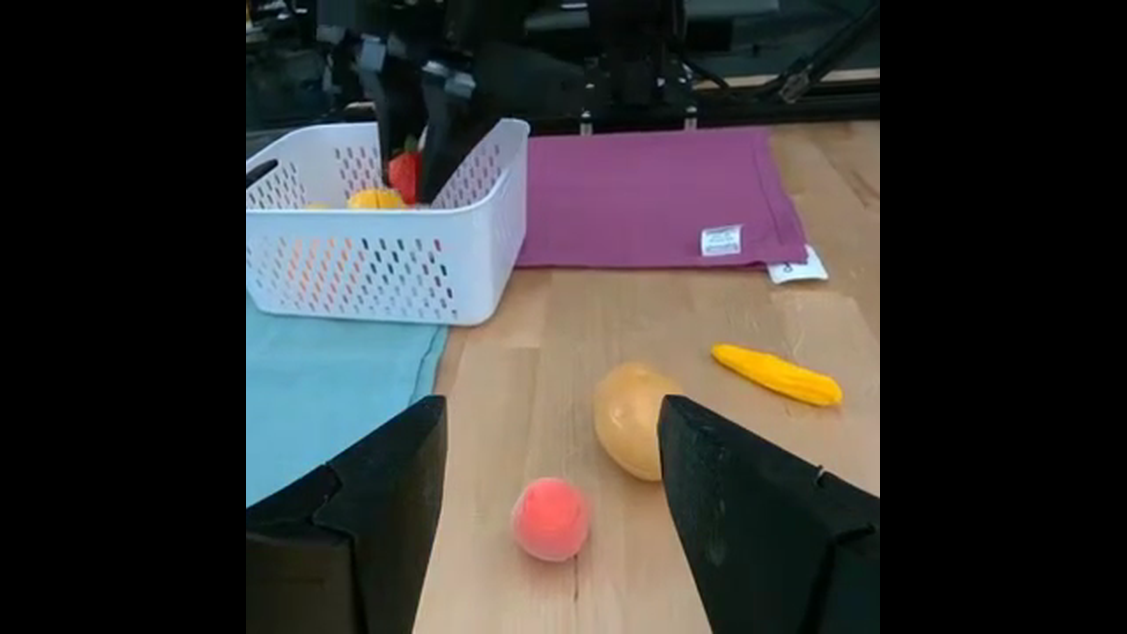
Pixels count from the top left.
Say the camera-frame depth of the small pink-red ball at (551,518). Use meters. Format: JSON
{"result_m": 0.217}

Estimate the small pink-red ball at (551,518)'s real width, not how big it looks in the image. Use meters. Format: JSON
{"result_m": 0.030}

